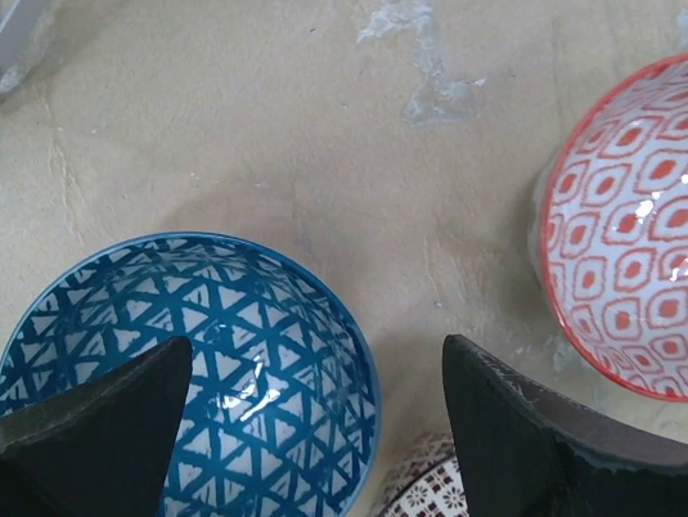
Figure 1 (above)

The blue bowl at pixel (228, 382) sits 0.20 metres from the camera.
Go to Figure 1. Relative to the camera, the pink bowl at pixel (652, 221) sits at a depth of 0.21 metres.
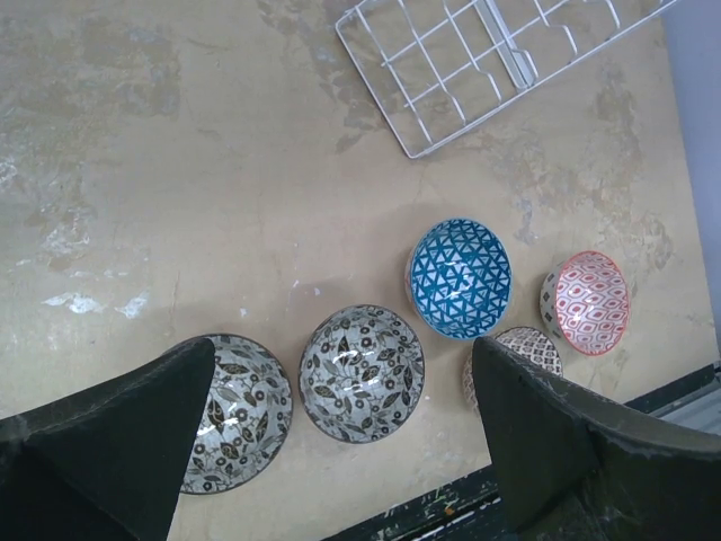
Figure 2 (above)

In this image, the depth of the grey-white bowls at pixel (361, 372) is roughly 0.42 metres.
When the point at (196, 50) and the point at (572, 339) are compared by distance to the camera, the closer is the point at (196, 50).
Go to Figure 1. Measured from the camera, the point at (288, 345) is 0.19 metres away.
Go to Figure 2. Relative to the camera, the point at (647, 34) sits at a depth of 0.65 metres.
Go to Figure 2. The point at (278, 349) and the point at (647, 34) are 0.70 metres apart.
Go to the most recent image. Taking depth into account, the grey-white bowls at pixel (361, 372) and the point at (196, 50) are 0.33 metres apart.
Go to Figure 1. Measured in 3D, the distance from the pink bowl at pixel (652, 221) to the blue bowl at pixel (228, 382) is 0.19 metres.
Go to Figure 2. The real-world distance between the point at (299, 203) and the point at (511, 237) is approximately 0.26 metres.
